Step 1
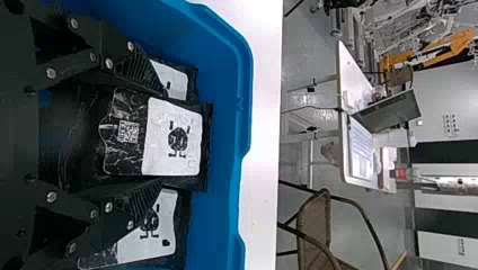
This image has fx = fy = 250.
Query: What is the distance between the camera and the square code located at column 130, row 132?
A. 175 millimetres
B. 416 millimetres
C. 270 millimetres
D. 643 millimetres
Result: A
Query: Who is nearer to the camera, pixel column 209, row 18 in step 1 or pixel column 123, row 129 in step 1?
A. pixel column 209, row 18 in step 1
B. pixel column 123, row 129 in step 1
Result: B
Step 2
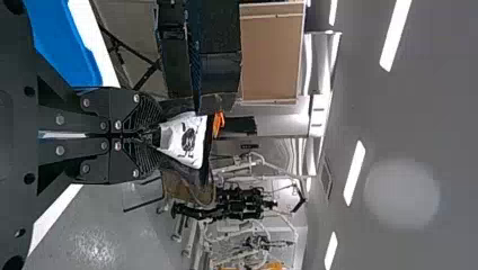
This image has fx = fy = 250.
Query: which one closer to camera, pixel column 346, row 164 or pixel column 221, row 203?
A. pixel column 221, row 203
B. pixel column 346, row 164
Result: A
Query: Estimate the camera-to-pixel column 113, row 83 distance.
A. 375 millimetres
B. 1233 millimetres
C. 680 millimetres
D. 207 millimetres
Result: C
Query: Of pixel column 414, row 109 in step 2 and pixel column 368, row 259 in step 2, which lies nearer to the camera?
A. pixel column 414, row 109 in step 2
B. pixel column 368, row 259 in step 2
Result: A
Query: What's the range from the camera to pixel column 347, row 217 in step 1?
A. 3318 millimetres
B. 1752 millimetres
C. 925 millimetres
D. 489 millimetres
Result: A
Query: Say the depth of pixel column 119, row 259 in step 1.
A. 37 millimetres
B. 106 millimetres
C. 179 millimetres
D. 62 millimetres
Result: C
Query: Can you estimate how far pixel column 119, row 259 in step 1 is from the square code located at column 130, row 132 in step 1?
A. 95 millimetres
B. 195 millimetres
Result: A
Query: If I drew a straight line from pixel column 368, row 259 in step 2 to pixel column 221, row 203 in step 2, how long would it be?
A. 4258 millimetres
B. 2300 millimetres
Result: B
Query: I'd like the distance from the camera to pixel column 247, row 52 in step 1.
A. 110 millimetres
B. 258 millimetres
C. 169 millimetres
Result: B
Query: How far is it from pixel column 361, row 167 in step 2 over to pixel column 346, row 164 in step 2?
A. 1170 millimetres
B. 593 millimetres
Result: B
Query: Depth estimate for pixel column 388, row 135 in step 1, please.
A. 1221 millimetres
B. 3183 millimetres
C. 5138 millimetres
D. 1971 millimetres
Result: A
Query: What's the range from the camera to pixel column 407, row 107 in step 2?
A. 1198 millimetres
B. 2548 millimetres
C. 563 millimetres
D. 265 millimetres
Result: B
